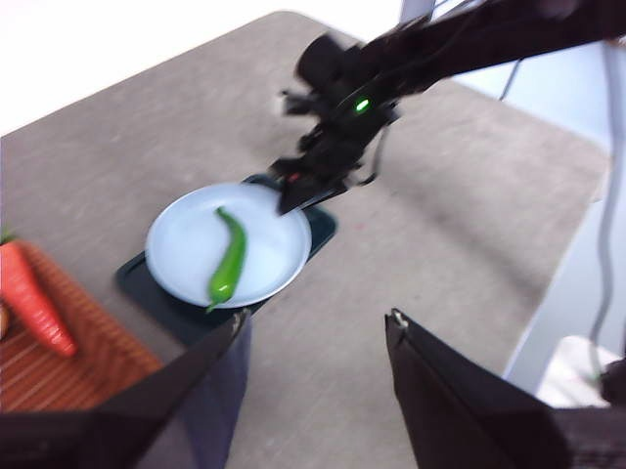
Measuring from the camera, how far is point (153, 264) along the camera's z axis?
21.55 inches

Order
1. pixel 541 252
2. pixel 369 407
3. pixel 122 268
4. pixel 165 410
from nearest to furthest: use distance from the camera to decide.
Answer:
pixel 165 410 < pixel 369 407 < pixel 122 268 < pixel 541 252

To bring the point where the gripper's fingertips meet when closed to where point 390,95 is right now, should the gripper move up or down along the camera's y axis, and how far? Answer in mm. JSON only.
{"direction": "up", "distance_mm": 168}

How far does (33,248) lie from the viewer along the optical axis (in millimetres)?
496

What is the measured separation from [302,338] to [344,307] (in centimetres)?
6.7

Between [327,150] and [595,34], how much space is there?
0.253 m

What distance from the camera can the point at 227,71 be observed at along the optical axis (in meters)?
0.874

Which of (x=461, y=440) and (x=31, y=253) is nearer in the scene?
(x=461, y=440)

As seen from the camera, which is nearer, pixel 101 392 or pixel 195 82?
pixel 101 392

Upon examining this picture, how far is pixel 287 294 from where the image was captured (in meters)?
0.556

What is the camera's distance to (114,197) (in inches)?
25.12

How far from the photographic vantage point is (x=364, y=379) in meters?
0.493

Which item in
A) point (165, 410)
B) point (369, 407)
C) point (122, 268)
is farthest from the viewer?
point (122, 268)

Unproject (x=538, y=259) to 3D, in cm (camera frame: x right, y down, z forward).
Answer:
(30.5, 3.4, 62.5)

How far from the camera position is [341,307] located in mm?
550

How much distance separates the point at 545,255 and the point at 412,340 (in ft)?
1.974

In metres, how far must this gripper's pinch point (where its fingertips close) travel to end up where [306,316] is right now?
0.412

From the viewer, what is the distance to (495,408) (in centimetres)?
7.8

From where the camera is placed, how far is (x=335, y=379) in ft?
1.609

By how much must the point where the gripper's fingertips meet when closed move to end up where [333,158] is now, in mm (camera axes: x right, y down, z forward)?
(14, -111, 352)

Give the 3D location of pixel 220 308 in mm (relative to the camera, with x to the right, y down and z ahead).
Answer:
(-119, 87, 531)

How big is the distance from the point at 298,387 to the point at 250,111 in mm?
508

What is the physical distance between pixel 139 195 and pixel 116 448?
634mm

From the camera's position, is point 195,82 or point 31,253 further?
point 195,82

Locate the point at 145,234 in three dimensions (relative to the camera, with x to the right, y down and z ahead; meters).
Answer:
(-0.236, -0.002, 0.602)

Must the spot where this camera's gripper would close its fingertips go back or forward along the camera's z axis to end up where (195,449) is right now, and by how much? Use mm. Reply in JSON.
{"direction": "back", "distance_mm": 44}

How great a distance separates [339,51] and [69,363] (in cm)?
42.4
